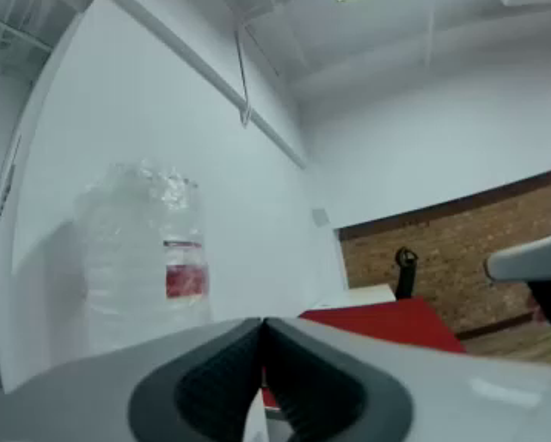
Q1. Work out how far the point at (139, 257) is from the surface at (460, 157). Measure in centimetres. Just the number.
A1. 249

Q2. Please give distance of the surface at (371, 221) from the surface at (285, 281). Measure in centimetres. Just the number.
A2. 128

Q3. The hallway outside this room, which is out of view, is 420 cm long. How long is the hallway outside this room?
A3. 420 cm

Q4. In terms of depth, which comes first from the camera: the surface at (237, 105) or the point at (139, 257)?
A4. point at (139, 257)

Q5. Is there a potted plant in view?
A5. No, there isn't a potted plant in view.

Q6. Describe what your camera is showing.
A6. Past my dark gripper fingers there's a clear plastic-wrapped item with a red and white label in front of a white wall, with a red surface and a brown brick wall off to the right.

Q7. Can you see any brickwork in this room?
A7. Yes, I can.

